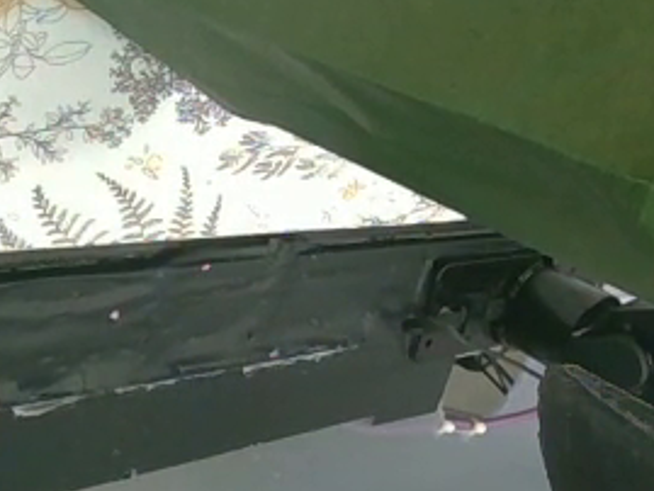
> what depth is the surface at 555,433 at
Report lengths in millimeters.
142
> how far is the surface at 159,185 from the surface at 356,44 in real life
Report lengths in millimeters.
239
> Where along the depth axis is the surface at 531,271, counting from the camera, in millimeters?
642
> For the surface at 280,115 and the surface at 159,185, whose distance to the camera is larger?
surface at 159,185
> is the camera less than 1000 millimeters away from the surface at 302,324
Yes.
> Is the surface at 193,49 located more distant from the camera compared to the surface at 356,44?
Yes.
